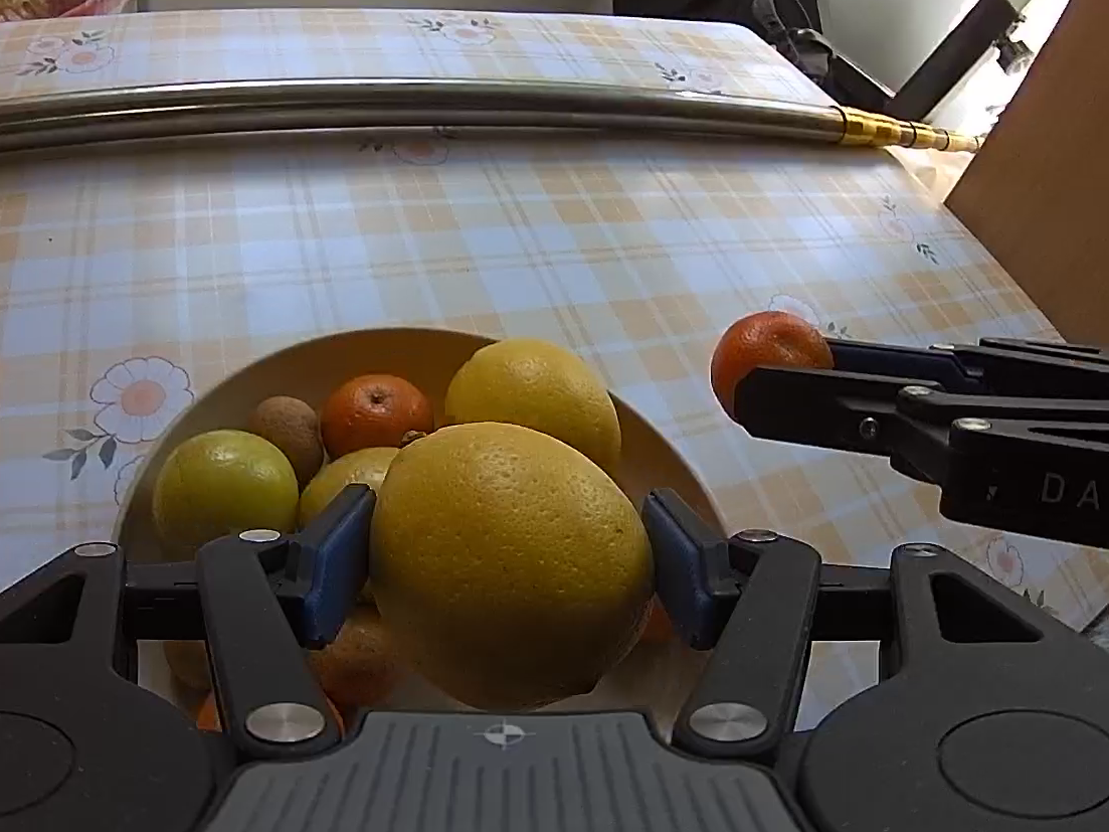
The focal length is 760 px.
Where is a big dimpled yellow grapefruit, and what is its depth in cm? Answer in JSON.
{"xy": [511, 564], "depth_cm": 11.1}
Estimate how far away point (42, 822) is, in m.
0.041
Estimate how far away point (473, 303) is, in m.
0.329
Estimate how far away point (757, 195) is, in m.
0.453
